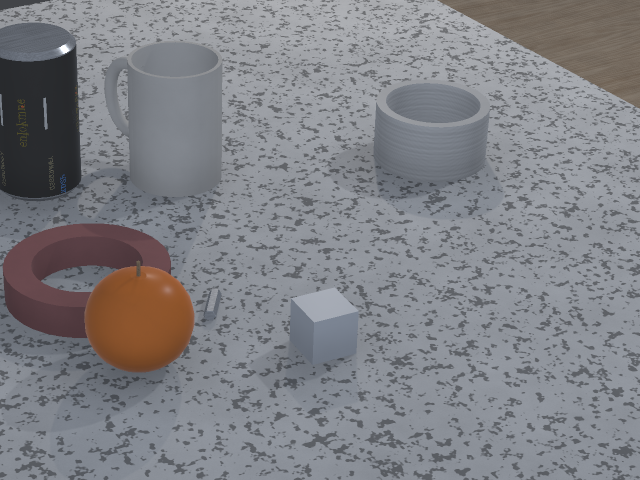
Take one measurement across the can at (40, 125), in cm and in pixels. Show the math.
Actual size ≈ 13.3 cm
Opposite edges: (40, 200), (41, 23)
Size in the image = √((41 - 40)² + (200 - 23)²) = 177 px
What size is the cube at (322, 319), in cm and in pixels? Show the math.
Actual size ≈ 4.6 cm
Opposite edges: (316, 292), (332, 359)
Size in the image = √((332 - 316)² + (359 - 292)²) = 69 px
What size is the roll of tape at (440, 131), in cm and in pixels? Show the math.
Actual size ≈ 8.9 cm
Opposite edges: (375, 127), (487, 134)
Size in the image = √((487 - 375)² + (134 - 127)²) = 112 px
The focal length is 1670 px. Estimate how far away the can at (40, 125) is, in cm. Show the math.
Depth = focal length · actual size / size in the image = 1670 · 13.3 / 177 = 125.5 cm
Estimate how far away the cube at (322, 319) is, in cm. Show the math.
Depth = focal length · actual size / size in the image = 1670 · 4.6 / 69 = 111.3 cm
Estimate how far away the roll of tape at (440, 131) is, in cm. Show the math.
Depth = focal length · actual size / size in the image = 1670 · 8.9 / 112 = 132.7 cm
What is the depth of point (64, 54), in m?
1.220
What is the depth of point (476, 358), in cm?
110.0
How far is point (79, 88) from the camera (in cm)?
145.0
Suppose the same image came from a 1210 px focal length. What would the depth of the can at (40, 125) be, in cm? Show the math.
Depth = focal length · actual size / size in the image = 1210 · 13.3 / 177 = 90.9 cm
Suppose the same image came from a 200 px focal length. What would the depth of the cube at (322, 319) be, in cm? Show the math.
Depth = focal length · actual size / size in the image = 200 · 4.6 / 69 = 13.3 cm
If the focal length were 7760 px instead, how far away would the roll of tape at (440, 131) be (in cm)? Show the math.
Depth = focal length · actual size / size in the image = 7760 · 8.9 / 112 = 616.6 cm
